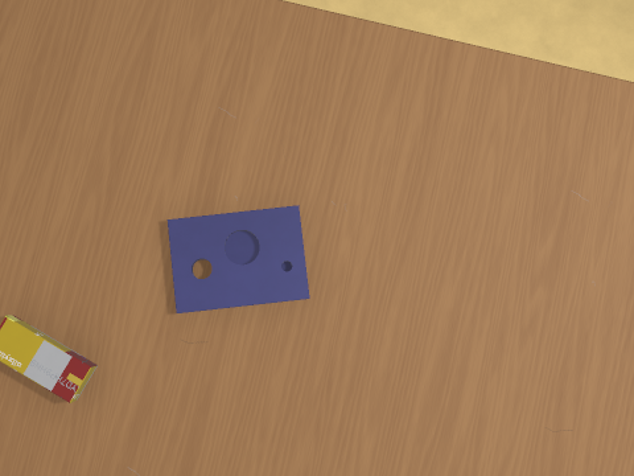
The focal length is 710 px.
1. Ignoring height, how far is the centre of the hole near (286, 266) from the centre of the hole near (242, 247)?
45 millimetres
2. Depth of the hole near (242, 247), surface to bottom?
7 millimetres
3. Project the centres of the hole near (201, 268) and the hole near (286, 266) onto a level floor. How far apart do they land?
79 millimetres
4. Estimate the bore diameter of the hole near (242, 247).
33 millimetres
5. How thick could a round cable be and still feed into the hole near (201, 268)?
19 millimetres
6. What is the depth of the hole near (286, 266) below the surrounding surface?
9 millimetres
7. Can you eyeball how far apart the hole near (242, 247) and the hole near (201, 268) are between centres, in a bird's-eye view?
43 millimetres
